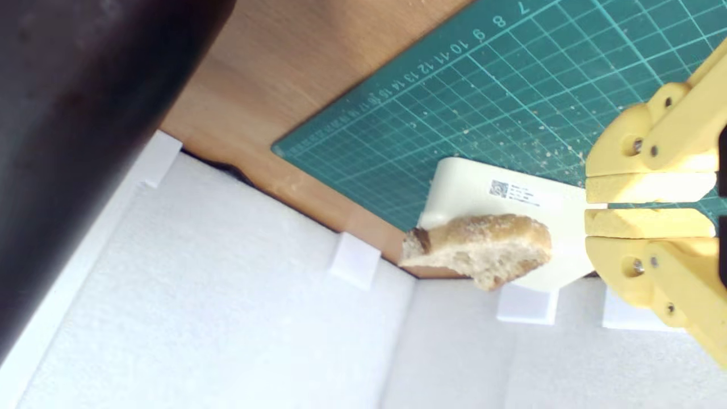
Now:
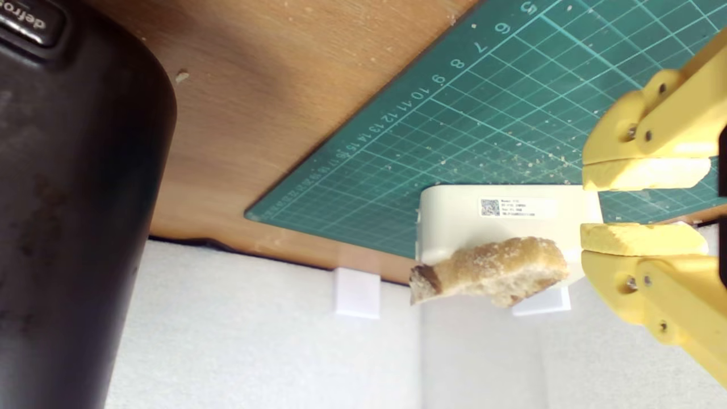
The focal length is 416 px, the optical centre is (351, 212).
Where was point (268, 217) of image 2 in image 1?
[291, 155]
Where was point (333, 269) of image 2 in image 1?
[339, 232]
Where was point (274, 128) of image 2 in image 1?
[318, 54]
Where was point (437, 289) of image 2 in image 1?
[425, 250]
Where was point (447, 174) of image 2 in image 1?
[467, 147]
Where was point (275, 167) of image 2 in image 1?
[310, 100]
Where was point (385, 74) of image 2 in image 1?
[432, 19]
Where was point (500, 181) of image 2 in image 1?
[516, 167]
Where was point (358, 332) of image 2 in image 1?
[346, 296]
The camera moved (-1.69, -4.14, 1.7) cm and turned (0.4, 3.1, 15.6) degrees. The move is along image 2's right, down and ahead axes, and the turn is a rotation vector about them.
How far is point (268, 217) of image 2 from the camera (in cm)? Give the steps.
In image 1: (291, 155)
Lens distortion: small
Without the rotation = (291, 155) rotated by (-0.4, -3.1, -15.6) degrees = (255, 179)
Parallax in y = 179 - 217 = -38 px
Pixels from centre = 179 - 212 = -33 px
Depth = (focal length * move down - pixels from centre * move ahead) / parallax = (416 * (-4.14) - (-33) * 1.7) / (-38) = (-1722.24 - (-56.1)) / (-38) = -1666.14 / (-38) = 43.8 cm
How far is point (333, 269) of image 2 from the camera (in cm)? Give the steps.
In image 1: (339, 232)
Lens distortion: small
Without the rotation = (339, 232) rotated by (-0.4, -3.1, -15.6) degrees = (323, 240)
Parallax in y = 240 - 269 = -29 px
Pixels from centre = 240 - 212 = 28 px
Depth = (focal length * move down - pixels from centre * move ahead) / parallax = (416 * (-4.14) - 28 * 1.7) / (-29) = (-1722.24 - 47.6) / (-29) = -1769.84 / (-29) = 61.0 cm
